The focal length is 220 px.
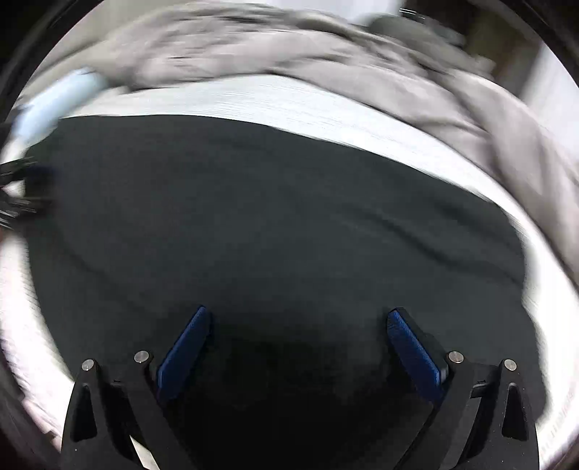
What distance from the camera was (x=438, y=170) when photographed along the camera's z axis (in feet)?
0.856

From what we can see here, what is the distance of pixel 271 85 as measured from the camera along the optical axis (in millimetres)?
371

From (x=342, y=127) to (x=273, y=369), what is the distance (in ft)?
0.963

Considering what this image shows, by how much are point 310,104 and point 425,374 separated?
0.384 meters

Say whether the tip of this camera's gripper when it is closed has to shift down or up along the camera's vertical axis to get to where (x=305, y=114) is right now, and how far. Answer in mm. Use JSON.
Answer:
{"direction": "up", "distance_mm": 227}

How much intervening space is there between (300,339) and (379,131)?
31.7cm

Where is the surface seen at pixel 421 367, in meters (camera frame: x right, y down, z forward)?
(0.049, 0.048, 0.068)

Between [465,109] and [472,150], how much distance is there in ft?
0.358

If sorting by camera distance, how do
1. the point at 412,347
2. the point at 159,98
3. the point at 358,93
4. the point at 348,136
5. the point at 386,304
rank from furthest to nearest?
the point at 358,93 → the point at 159,98 → the point at 348,136 → the point at 386,304 → the point at 412,347

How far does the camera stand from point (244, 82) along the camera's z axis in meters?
0.375

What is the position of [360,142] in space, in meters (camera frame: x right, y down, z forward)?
(0.081, -0.131, 0.254)

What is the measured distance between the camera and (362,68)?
1.237 ft

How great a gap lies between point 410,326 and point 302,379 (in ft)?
0.192

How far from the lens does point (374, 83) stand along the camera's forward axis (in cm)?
37.2

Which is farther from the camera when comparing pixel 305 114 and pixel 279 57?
pixel 279 57

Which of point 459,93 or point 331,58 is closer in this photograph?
point 459,93

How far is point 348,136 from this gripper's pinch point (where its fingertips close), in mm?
230

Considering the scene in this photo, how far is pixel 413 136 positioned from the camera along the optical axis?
33.0 centimetres

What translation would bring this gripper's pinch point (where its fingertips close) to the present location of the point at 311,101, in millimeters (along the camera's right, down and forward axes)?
(25, -290, 203)

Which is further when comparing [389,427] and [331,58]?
[331,58]

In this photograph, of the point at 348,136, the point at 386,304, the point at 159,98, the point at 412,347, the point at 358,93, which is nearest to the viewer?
the point at 412,347

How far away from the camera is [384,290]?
0.411 feet

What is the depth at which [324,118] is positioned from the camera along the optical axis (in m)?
0.287

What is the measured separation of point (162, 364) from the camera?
0.061m

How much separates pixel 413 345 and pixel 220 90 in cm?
47.2

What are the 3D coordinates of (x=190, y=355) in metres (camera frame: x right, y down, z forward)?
(-0.045, 0.047, 0.080)

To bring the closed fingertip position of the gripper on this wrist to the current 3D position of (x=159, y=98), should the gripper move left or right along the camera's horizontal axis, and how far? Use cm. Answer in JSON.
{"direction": "left", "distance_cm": 28.0}
